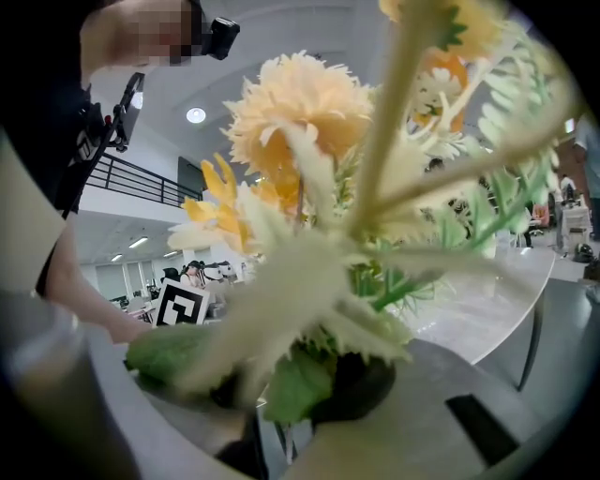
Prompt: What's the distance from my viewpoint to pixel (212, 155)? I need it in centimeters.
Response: Looking through the camera, pixel (212, 155) is about 402.6cm away.

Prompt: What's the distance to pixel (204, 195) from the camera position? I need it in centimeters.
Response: The distance between the lens and pixel (204, 195) is 422.3cm.

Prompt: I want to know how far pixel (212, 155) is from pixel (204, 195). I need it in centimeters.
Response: A straight line from pixel (212, 155) to pixel (204, 195) would be 145.1cm long.

